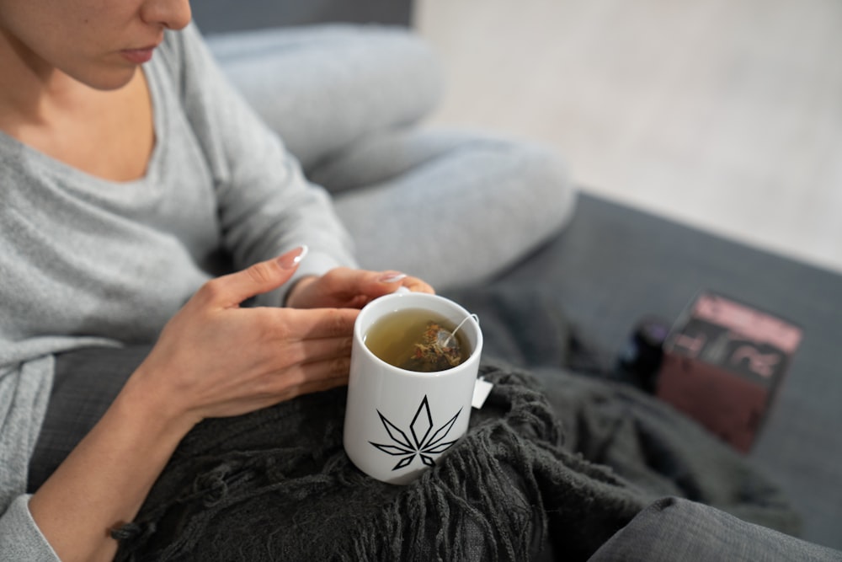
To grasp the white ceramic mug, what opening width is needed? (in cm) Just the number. 7.8
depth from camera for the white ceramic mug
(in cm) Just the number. 69.1
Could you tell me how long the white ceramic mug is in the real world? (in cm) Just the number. 11.9
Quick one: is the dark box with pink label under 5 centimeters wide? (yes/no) no
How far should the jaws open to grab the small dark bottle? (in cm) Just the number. 3.5
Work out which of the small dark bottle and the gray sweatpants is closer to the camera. small dark bottle
